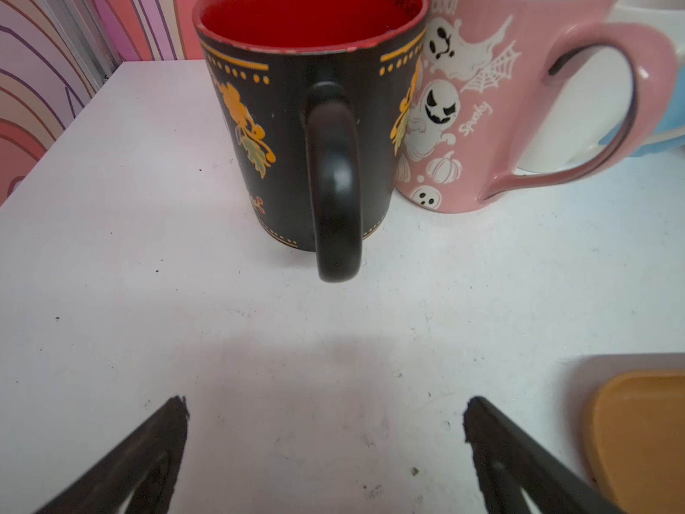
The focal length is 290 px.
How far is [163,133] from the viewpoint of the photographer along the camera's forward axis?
0.259m

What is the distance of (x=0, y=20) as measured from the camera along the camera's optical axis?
25.0 cm

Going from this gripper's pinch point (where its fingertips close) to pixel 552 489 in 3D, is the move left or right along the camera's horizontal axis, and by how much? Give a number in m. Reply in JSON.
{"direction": "right", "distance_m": 0.050}

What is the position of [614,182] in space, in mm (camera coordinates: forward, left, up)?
(231, -206, 54)

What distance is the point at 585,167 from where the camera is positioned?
5.19 inches

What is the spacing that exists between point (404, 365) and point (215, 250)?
0.135 metres

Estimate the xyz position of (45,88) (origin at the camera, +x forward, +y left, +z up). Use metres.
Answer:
(0.296, 0.331, 0.176)

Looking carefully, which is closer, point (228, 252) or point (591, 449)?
point (591, 449)

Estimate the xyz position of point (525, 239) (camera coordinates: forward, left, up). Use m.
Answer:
(0.199, -0.121, 0.011)

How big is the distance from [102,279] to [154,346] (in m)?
0.063

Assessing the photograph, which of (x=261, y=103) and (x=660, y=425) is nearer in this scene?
(x=261, y=103)

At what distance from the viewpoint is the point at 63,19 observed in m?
0.305

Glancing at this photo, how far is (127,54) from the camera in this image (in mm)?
364

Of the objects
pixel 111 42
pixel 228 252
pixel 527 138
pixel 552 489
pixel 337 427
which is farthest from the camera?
pixel 111 42

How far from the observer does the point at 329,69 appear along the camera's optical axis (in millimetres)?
100

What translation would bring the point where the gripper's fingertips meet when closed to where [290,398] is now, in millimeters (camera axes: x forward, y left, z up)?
(46, 20, -16)

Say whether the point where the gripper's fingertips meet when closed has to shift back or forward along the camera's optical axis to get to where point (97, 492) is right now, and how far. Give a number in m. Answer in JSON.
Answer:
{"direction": "back", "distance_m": 0.038}

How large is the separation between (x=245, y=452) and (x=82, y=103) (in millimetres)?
449

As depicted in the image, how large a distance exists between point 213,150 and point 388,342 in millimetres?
210

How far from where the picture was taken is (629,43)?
0.108m

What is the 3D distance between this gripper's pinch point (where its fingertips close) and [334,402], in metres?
0.049

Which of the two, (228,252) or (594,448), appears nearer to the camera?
(594,448)

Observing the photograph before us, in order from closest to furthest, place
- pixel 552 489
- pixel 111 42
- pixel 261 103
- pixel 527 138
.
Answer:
1. pixel 552 489
2. pixel 261 103
3. pixel 527 138
4. pixel 111 42

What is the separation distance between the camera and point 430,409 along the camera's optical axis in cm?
14.2

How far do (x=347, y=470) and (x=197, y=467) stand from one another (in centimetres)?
6.7

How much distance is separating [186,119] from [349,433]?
29.1cm

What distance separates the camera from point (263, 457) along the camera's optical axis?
0.128m
